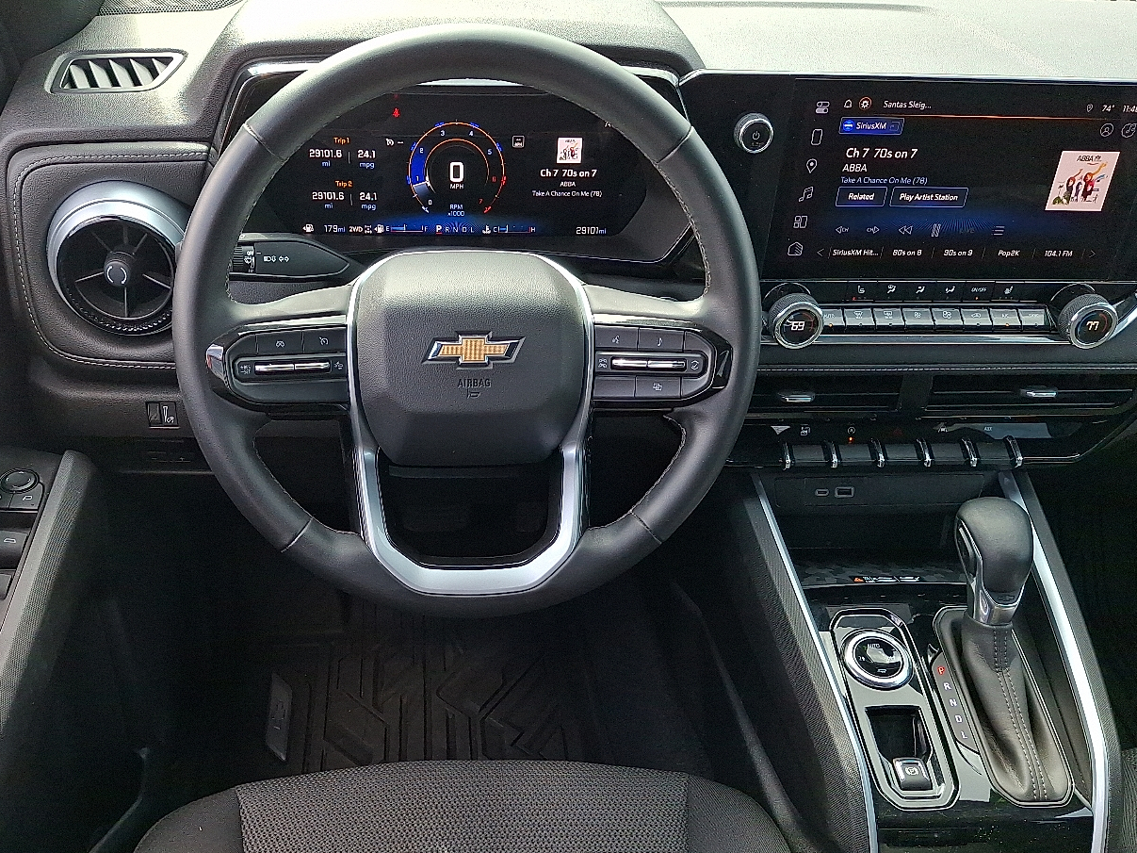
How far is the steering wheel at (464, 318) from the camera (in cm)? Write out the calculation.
Endpoints: (172, 318), (760, 318)
Real size: about 38.0 cm
Apparent size = 760 - 172 = 588 px
Focal length: about 1090 px
Distance = focal length * real size / apparent size = 1090 * 38.0 / 588 = 70.4 cm
